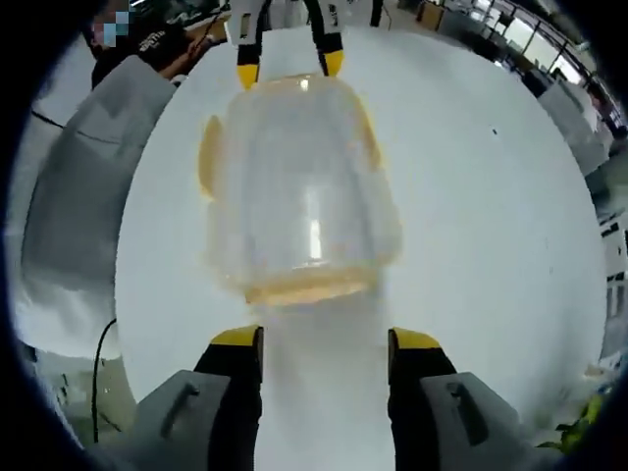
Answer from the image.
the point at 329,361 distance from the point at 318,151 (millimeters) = 201
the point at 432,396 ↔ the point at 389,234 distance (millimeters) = 144
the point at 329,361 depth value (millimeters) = 150
